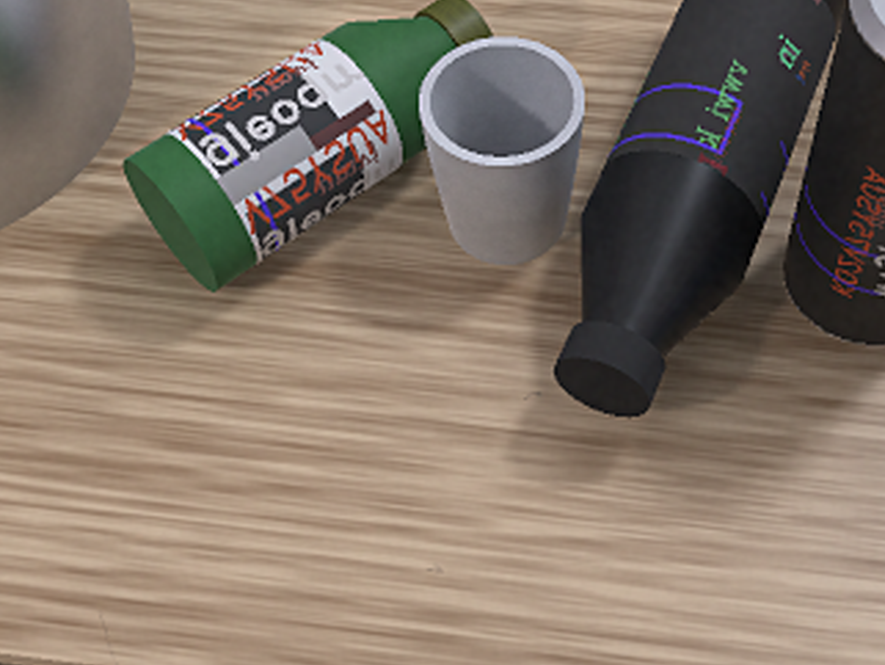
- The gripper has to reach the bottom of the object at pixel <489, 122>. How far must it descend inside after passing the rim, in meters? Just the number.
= 0.05
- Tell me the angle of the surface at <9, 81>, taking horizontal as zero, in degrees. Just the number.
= 85
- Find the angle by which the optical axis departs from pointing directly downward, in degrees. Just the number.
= 30
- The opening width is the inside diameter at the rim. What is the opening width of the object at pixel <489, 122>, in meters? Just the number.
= 0.04
